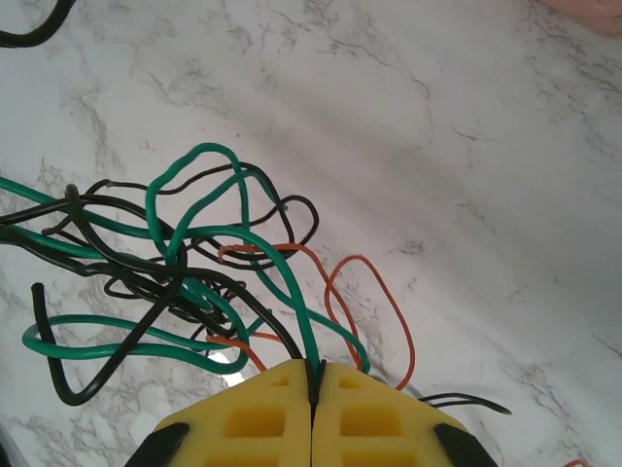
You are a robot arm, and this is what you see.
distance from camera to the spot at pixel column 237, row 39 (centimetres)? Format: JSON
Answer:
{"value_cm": 26.9}
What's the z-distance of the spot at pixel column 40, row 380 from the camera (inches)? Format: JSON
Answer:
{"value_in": 10.4}
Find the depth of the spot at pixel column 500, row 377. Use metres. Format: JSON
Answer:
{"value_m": 0.192}
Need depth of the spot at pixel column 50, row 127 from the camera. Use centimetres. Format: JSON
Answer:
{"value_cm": 30.4}
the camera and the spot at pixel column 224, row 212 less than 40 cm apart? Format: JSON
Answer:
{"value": true}
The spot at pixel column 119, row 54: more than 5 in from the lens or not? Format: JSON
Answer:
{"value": true}
